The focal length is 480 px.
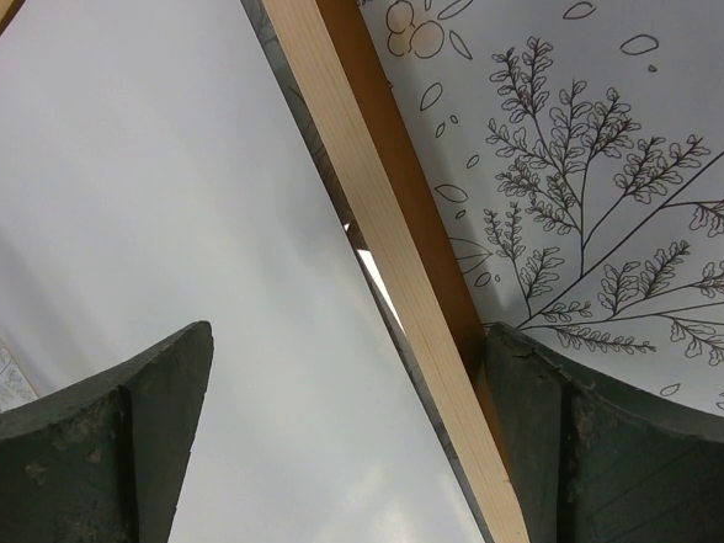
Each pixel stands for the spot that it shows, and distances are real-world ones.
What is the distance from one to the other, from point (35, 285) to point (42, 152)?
11.1 centimetres

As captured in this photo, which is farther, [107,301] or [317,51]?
[107,301]

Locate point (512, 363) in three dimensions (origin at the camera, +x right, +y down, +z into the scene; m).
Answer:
(0.039, 0.024, 0.125)

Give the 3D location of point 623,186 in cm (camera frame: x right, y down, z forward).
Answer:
(6.5, -2.1, 12.0)

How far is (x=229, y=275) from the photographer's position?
207 mm

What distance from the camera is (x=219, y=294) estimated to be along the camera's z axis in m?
0.216

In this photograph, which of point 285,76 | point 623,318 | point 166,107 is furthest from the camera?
point 166,107

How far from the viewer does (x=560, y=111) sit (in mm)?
120

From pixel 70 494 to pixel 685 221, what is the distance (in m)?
0.139

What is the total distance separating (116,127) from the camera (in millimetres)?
204

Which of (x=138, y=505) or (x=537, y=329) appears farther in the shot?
(x=537, y=329)

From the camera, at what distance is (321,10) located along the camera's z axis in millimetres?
120

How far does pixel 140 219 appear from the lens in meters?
0.222

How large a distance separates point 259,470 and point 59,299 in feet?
0.546

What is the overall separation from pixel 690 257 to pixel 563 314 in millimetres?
35

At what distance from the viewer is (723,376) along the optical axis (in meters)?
0.127

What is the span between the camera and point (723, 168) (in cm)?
10.9

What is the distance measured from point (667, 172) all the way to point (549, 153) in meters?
0.027

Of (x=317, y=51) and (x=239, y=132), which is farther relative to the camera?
(x=239, y=132)

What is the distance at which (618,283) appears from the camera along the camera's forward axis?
0.130 metres

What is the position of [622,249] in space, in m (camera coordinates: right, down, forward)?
(0.068, -0.006, 0.126)

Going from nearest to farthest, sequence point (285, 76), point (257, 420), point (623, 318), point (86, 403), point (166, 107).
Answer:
point (86, 403) → point (623, 318) → point (285, 76) → point (166, 107) → point (257, 420)

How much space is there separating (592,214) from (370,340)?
90 millimetres
